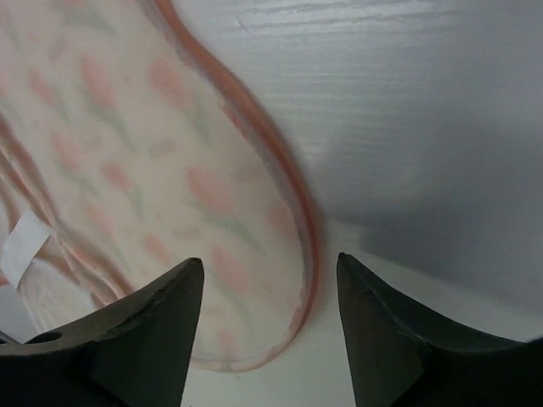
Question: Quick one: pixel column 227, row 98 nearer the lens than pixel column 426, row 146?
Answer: no

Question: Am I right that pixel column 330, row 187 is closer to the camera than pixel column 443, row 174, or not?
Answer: no

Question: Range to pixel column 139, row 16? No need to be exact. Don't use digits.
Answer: seventeen centimetres

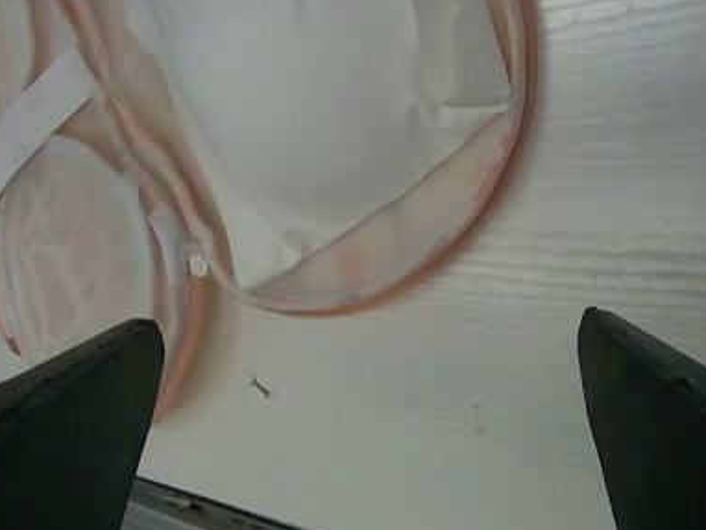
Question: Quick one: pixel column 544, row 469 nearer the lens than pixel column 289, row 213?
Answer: yes

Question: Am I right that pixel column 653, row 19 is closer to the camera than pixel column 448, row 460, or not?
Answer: yes

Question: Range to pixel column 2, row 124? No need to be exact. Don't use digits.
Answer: forty-one centimetres

